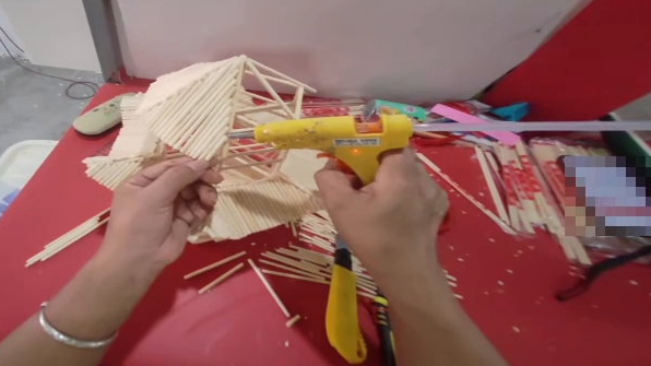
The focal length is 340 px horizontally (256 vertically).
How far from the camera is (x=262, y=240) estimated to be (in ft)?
1.609

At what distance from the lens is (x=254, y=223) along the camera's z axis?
0.352 meters

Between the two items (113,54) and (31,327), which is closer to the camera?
(31,327)

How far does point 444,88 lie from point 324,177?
564mm

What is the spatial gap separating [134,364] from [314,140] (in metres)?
0.356

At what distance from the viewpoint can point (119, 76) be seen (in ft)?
1.944

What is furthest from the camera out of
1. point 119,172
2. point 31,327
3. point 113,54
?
point 113,54

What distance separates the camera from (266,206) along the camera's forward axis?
36.4cm

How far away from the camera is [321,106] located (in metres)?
0.697

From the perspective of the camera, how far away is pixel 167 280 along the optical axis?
1.349 ft

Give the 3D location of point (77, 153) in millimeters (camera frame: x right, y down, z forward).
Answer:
(-381, -53, 459)

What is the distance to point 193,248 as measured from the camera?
45.4 centimetres

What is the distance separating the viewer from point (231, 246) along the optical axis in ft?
1.552

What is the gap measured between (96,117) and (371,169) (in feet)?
1.554

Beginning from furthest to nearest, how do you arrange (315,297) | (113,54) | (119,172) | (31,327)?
(113,54) > (315,297) > (119,172) > (31,327)

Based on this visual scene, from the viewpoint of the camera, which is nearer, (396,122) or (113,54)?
(396,122)

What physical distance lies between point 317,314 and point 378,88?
53.7 cm

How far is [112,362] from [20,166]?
31.53 inches

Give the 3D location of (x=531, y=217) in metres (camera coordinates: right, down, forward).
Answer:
(0.280, 0.057, 0.670)

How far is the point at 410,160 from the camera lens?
27.6 centimetres

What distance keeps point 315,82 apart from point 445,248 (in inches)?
16.56

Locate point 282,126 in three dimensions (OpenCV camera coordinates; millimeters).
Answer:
(-29, -53, 255)
